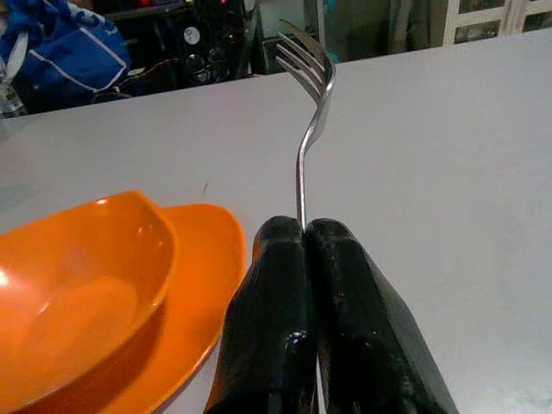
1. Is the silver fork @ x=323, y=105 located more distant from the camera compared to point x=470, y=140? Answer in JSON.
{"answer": false}
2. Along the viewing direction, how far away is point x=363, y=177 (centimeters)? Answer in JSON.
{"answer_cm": 36.1}
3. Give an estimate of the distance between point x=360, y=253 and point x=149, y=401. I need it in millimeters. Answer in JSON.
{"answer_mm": 178}
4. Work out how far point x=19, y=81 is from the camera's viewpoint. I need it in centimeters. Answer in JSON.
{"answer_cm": 85.7}
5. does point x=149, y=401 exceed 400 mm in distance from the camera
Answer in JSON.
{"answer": false}
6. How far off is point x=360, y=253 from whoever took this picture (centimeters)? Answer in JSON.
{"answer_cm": 7.8}
